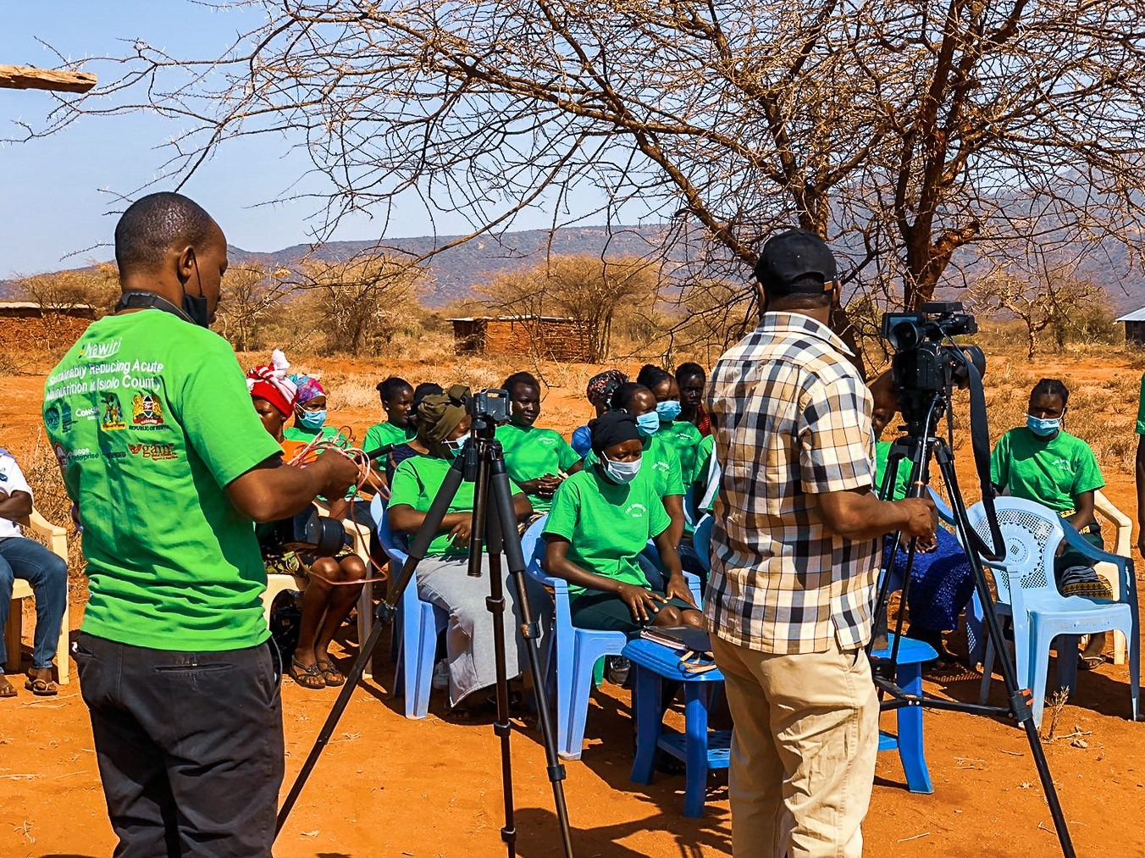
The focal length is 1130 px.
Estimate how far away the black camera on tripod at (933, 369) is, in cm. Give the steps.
Edges: (894, 312), (922, 419)
Actual size ~ 31.7 cm
Size in the image = sqrt((922 - 894)**2 + (419 - 312)**2) = 111 px
Depth = focal length * actual size / size in the image = 1130 * 31.7 / 111 = 322.7 cm
